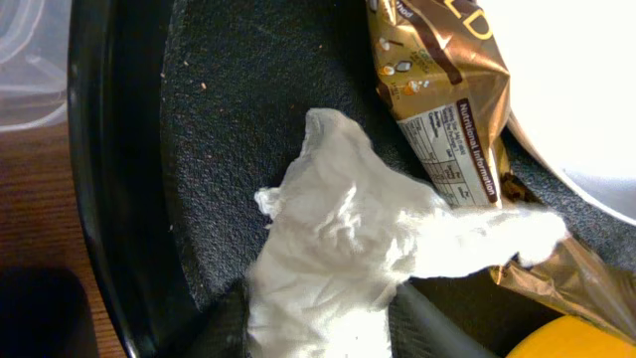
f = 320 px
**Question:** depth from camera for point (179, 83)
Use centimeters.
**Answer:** 10.3 cm

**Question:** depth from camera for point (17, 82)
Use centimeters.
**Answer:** 9.6 cm

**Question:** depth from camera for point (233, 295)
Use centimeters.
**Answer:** 8.3 cm

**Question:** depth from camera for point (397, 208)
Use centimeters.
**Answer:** 8.5 cm

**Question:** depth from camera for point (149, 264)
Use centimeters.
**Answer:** 10.1 cm

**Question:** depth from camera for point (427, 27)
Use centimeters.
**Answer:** 8.4 cm

